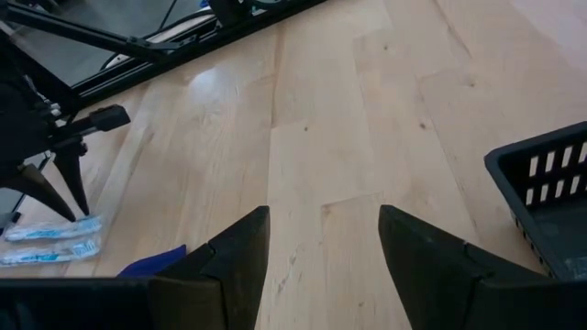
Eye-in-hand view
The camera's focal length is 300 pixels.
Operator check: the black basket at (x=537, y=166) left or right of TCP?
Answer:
right
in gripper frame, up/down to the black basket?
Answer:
up: 0.3 inches
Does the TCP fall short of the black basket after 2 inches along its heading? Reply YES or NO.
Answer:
NO
